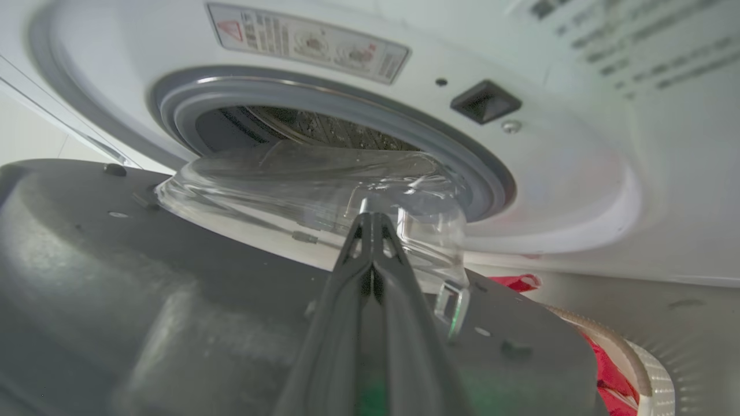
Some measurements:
Determine whether the white washing machine @ (555,190) is positioned farther from the camera than the grey gasket @ (404,125).
a. Yes b. No
-> a. Yes
Can you see whether the spot at pixel (470,101) or the spot at pixel (636,298) is farther from the camera?
a. the spot at pixel (636,298) b. the spot at pixel (470,101)
-> a. the spot at pixel (636,298)
Depth-wise, how much farther is the spot at pixel (377,112) than the spot at pixel (347,75)?
-> 2.3 cm
How far away from the viewer does the spot at pixel (97,25) sit?
a. 13.1 cm b. 20.9 cm
-> a. 13.1 cm
Report the depth value at the spot at pixel (521,256).
a. 18.3 cm b. 40.2 cm
-> b. 40.2 cm
Depth of the spot at pixel (562,274) from the viewer?
a. 500.6 cm b. 228.5 cm c. 47.6 cm d. 104.3 cm
-> c. 47.6 cm
How long would a straight line from the grey gasket @ (404,125) to the spot at pixel (470,101) be?
a. 2.4 cm b. 1.3 cm c. 4.3 cm d. 0.7 cm
-> c. 4.3 cm
